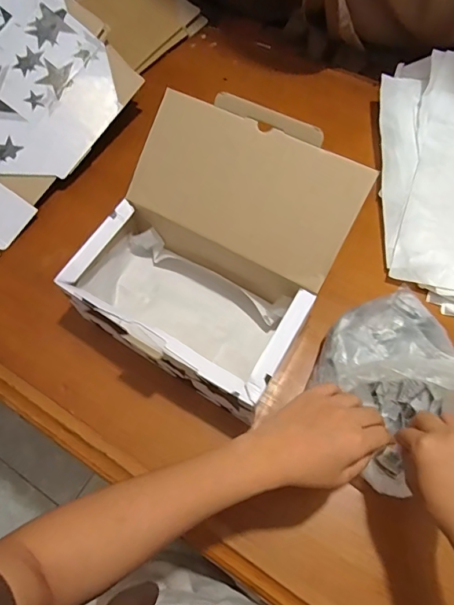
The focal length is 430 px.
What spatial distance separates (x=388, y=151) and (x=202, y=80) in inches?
14.10

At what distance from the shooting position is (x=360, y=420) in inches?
14.70

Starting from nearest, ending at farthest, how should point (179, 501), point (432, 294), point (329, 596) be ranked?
1. point (179, 501)
2. point (329, 596)
3. point (432, 294)

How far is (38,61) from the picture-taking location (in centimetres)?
66.3

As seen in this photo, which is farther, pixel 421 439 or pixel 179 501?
pixel 421 439

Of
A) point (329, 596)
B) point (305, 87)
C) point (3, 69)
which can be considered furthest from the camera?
point (305, 87)

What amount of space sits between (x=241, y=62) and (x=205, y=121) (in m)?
0.376

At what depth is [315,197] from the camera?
1.586 feet

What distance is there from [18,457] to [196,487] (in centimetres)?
110.4

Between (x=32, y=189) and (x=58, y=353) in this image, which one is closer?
(x=58, y=353)

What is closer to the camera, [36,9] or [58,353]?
[58,353]

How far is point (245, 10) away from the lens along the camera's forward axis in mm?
940

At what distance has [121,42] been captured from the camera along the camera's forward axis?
79.3 centimetres

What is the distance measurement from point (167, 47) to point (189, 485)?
0.806 meters

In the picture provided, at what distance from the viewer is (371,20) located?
74.2 cm

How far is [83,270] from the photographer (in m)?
0.537

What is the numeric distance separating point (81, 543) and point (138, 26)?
0.869 m

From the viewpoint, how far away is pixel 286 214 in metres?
0.498

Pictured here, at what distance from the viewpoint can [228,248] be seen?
0.527 m

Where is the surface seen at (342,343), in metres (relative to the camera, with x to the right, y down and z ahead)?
(0.132, 0.047, 0.495)

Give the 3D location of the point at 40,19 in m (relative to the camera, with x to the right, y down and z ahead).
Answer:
(-0.285, -0.432, 0.659)

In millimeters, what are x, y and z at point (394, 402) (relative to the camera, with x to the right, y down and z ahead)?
(187, 112, 484)

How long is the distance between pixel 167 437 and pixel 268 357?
0.561ft
